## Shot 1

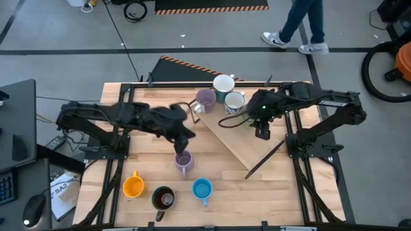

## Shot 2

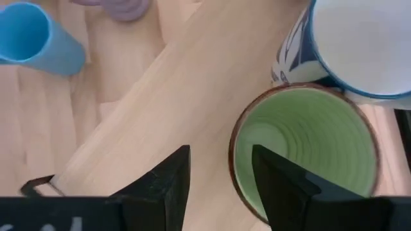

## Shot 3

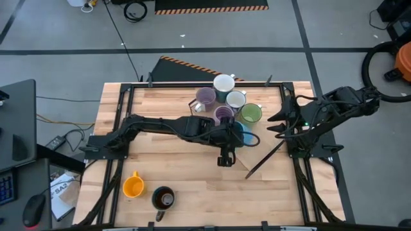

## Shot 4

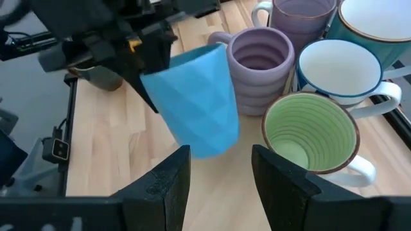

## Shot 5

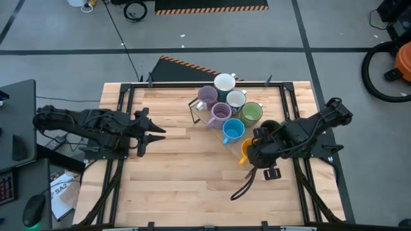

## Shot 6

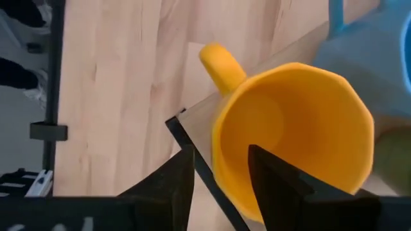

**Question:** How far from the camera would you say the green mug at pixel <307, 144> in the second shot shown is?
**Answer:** Roughly 181 millimetres.

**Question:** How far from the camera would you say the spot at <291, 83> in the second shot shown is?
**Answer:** Roughly 131 millimetres.

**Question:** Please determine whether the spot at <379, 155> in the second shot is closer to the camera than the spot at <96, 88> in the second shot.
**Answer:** Yes.

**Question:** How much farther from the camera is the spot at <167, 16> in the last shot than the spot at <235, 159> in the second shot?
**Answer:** 208 millimetres.

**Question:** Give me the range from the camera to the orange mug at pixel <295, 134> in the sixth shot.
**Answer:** Roughly 153 millimetres.

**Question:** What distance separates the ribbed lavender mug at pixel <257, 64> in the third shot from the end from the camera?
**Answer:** Roughly 310 millimetres.

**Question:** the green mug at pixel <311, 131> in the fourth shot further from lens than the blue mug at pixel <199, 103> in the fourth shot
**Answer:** Yes.

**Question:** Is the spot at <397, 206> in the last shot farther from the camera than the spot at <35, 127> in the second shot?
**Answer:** No.

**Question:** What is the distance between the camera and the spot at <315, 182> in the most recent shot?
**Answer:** Roughly 66 millimetres.

